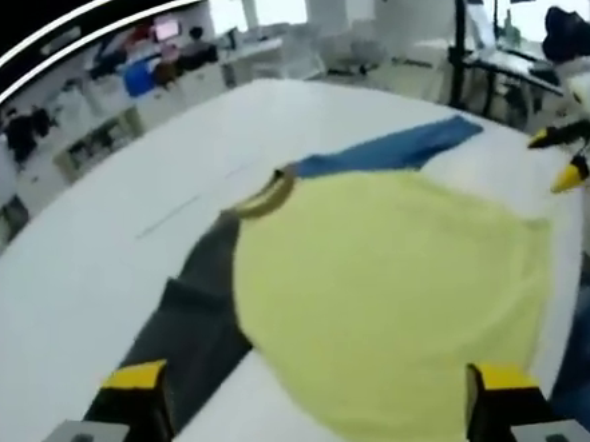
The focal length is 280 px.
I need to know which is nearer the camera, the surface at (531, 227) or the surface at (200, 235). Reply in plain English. The surface at (531, 227) is nearer the lens.
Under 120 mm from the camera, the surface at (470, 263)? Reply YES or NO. NO
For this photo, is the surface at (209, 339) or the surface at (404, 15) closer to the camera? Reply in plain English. I'd say the surface at (209, 339).
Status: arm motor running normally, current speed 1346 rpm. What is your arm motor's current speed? The arm motor's current speed is 1346 rpm.
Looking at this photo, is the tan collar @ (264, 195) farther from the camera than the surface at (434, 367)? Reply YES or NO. YES
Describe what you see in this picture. A long-sleeved shirt with a yellow body, one blue sleeve and one dark gray sleeve is spread out on a white table, with yellow-tipped grippers at the edges and a cluttered room behind.
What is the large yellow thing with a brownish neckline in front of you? It is a long-sleeved shirt laid out flat.
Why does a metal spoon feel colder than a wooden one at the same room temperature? Metal conducts heat away from your hand faster than wood does.
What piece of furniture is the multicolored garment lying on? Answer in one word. Table
